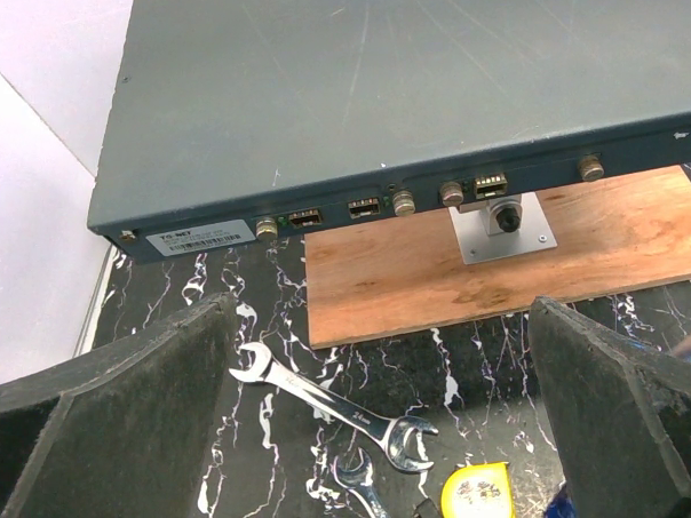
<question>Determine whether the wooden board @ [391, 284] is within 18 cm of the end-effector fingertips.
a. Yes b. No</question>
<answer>b</answer>
